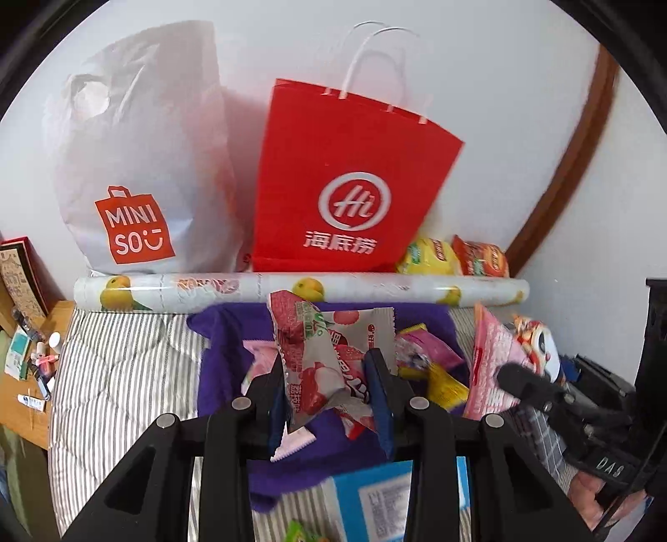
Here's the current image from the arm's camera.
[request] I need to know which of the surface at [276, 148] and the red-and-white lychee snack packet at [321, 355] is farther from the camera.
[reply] The surface at [276, 148]
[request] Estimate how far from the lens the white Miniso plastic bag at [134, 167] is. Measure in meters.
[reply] Roughly 0.161 m
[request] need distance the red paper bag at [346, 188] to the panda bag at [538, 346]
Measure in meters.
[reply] Roughly 0.240 m
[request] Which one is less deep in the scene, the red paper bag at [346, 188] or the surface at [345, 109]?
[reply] The surface at [345, 109]
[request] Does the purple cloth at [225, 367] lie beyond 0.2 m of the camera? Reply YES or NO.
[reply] YES
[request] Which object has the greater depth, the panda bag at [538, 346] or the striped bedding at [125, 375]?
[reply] The striped bedding
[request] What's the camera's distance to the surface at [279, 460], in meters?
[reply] Roughly 0.217 m
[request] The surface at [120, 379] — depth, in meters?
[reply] Roughly 0.217 m
